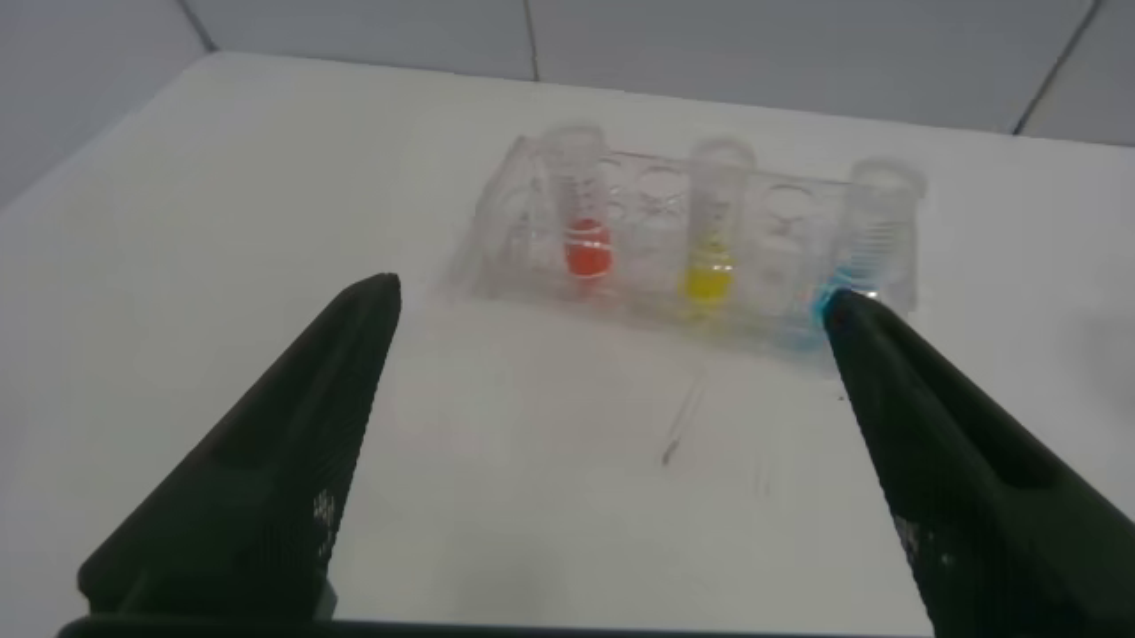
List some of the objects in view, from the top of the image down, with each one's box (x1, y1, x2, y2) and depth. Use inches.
- clear plastic tube rack: [458, 126, 926, 351]; 11.9 in
- tube with yellow liquid: [685, 138, 755, 319]; 10.7 in

